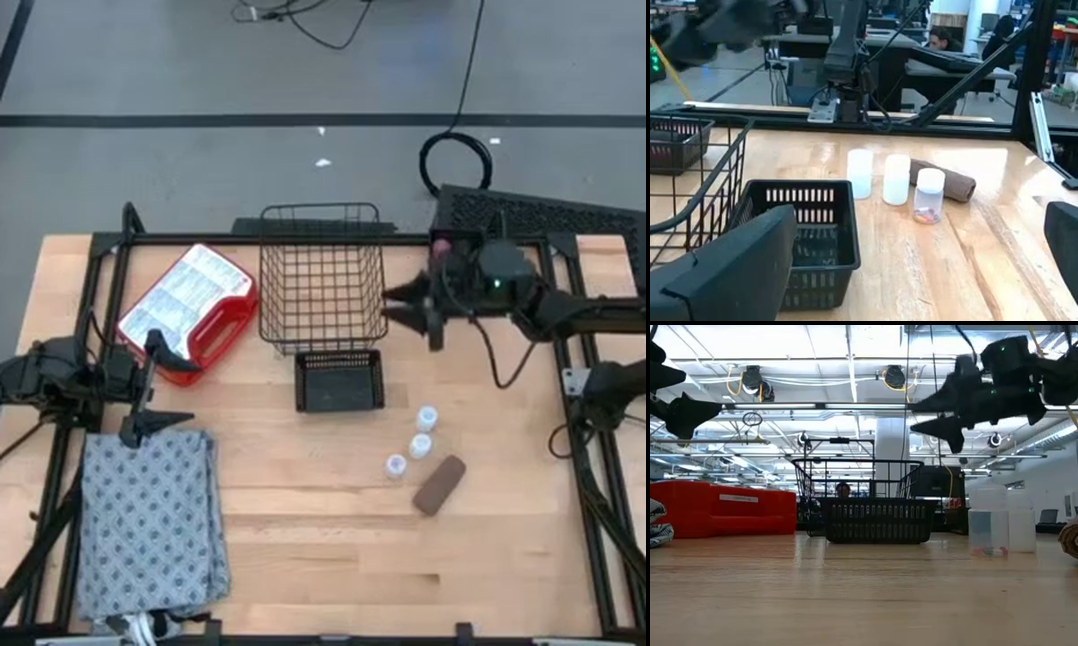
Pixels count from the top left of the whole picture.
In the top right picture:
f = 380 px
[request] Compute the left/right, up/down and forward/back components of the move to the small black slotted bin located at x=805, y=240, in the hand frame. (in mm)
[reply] left 100 mm, then down 174 mm, then forward 250 mm
